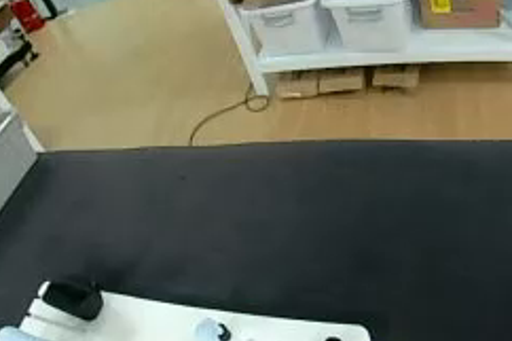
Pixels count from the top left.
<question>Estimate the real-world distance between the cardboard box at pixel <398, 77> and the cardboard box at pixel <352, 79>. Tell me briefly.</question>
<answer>Just about 185mm.</answer>
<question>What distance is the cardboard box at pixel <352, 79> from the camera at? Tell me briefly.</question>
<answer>Roughly 1637mm.</answer>
